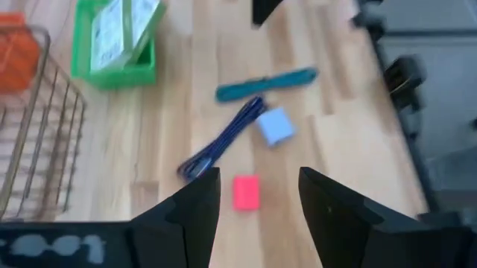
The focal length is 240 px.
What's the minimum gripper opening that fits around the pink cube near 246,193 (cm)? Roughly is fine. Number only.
3
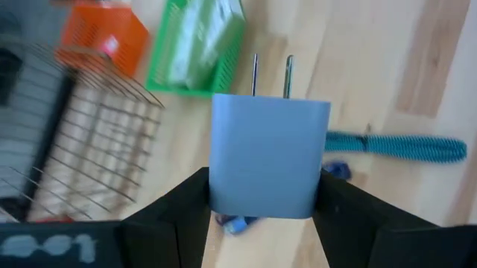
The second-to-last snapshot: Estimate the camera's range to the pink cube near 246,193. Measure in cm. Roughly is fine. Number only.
30
